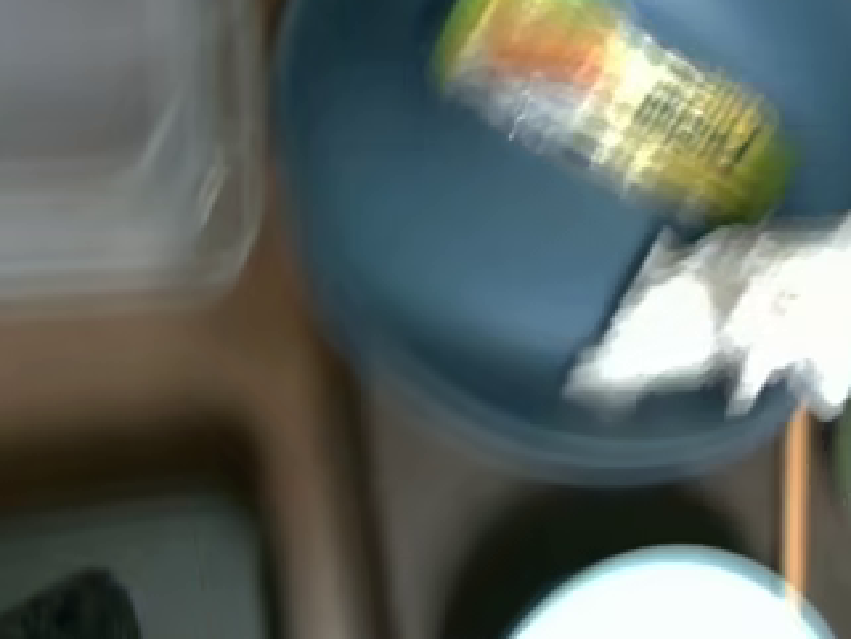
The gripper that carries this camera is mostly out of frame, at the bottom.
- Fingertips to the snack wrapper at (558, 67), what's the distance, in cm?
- roughly 22.2 centimetres
